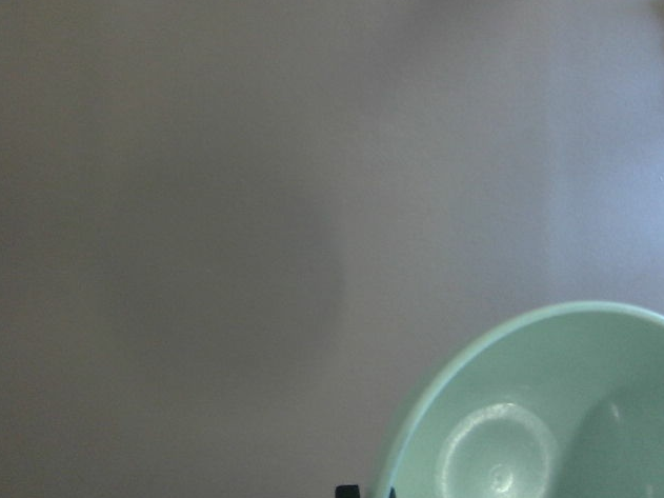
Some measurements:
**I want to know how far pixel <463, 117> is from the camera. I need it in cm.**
Roughly 37.3 centimetres

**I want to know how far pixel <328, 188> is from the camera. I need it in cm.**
Roughly 32.9 centimetres

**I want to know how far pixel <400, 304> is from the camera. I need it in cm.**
Roughly 33.4 centimetres

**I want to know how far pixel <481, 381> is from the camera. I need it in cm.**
Roughly 19.3 centimetres

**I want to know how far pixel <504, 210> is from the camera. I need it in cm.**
Roughly 37.4 centimetres

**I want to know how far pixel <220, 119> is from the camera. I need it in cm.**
Roughly 31.1 centimetres

